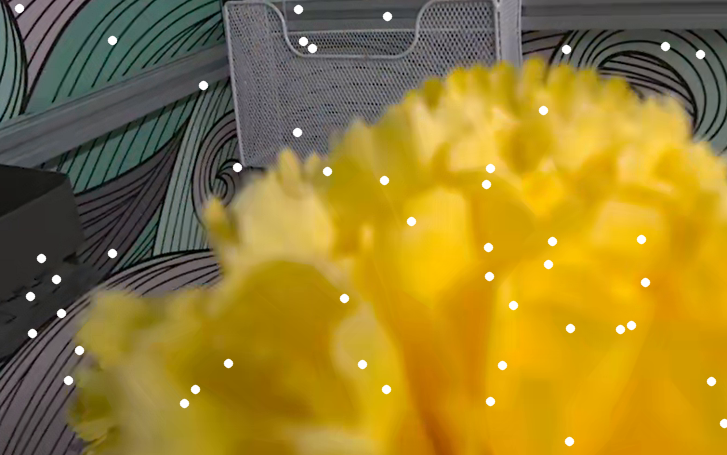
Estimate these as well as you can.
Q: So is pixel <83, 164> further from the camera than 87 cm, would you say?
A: No
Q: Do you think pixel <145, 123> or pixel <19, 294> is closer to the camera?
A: For pixel <145, 123> versus pixel <19, 294>, closer to the camera is pixel <19, 294>.
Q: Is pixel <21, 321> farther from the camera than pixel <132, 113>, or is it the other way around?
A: As for pixel <21, 321> and pixel <132, 113>, the farther away is pixel <132, 113>.
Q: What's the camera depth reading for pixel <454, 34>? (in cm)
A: The camera is separated from pixel <454, 34> by 48.9 cm.
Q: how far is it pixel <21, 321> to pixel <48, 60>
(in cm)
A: The direct distance between pixel <21, 321> and pixel <48, 60> works out to 22.4 cm.
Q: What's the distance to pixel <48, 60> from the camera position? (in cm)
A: The camera is separated from pixel <48, 60> by 47.6 cm.
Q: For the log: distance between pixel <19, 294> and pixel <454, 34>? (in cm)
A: The straight-line distance between pixel <19, 294> and pixel <454, 34> is 34.4 cm.
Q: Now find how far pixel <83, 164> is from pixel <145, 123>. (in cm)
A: The vector from pixel <145, 123> to pixel <83, 164> has a length of 7.4 cm.
